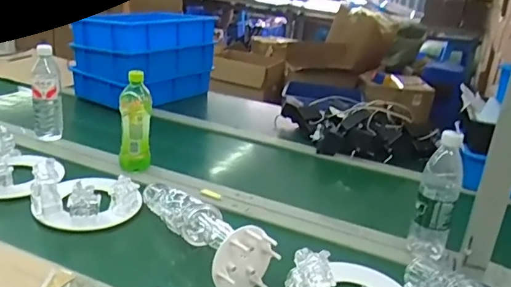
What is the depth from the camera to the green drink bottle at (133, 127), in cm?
103.6
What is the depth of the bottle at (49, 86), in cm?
114.4
